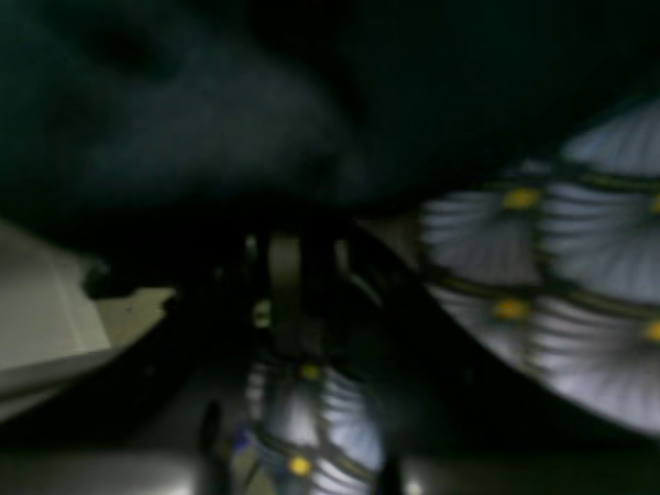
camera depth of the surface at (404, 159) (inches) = 4.0
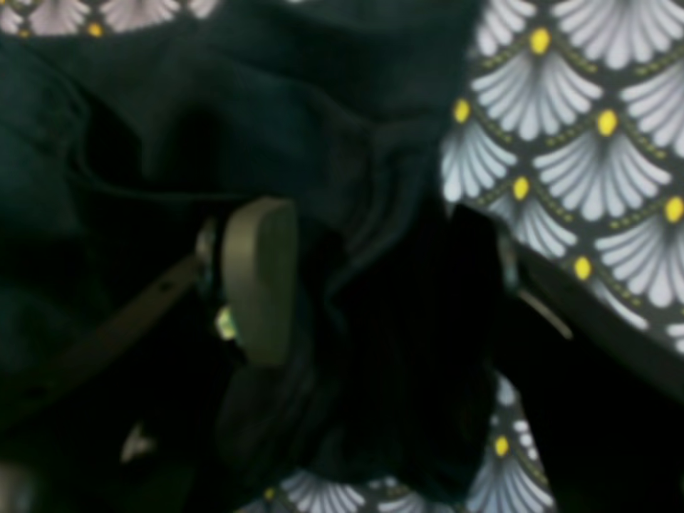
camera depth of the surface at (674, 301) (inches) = 3.7
